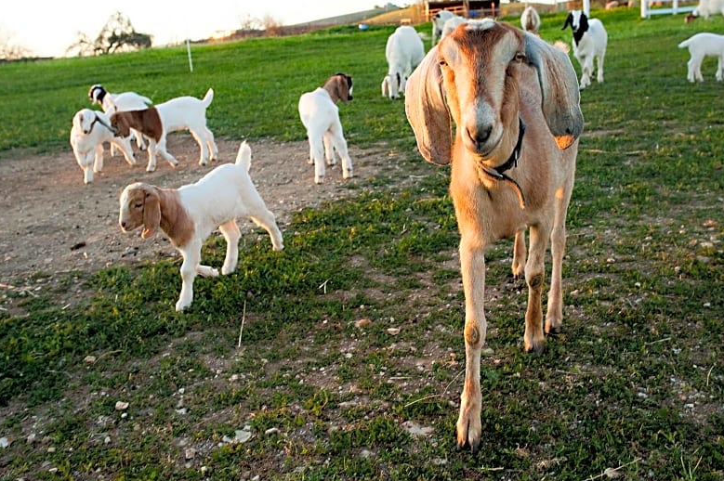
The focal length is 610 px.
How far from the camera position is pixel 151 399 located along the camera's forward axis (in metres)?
3.81

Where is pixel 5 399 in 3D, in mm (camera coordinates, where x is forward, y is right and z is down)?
(3938, -2211, 987)

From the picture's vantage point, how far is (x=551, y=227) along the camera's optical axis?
343 cm

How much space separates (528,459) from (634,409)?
700mm

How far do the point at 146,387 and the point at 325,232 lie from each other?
2672mm

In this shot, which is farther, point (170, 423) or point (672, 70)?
point (672, 70)

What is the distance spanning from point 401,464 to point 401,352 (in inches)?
41.7

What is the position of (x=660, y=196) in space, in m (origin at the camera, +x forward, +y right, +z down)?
(6.22, 3.10, -0.46)

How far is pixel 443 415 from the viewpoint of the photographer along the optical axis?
338 centimetres

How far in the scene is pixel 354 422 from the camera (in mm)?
3406

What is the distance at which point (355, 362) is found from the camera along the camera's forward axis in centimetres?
398

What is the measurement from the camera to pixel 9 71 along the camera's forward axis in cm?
3530

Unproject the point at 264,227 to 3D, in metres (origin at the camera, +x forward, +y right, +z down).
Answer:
(6.06, -0.95, -0.13)

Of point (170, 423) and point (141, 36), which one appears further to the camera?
point (141, 36)

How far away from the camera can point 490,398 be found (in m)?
3.47

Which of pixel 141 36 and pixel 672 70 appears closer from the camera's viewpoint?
pixel 672 70

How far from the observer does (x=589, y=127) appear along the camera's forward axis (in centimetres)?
968

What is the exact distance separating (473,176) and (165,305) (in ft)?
9.75

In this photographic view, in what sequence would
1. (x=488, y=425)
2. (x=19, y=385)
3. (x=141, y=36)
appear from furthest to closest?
(x=141, y=36) > (x=19, y=385) > (x=488, y=425)

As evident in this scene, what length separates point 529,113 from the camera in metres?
3.33

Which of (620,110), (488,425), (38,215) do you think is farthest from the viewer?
(620,110)

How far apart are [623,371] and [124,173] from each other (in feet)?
27.6

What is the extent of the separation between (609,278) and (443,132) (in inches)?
104
